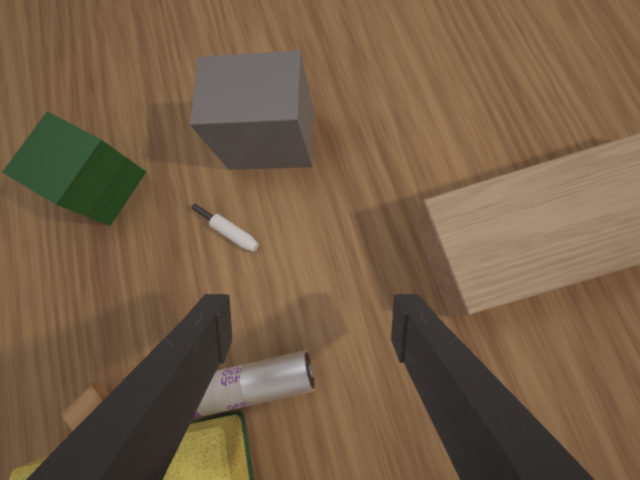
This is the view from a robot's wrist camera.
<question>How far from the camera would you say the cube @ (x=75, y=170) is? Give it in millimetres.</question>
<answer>195 millimetres</answer>
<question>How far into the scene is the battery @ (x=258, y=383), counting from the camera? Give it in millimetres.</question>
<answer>179 millimetres</answer>
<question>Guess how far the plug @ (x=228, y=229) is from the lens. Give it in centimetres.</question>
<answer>21 centimetres</answer>
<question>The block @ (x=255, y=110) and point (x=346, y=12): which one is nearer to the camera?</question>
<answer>the block @ (x=255, y=110)</answer>
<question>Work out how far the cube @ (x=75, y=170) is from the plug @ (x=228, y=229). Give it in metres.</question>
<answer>0.09 metres</answer>
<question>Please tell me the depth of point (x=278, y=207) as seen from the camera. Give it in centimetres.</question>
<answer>22 centimetres</answer>
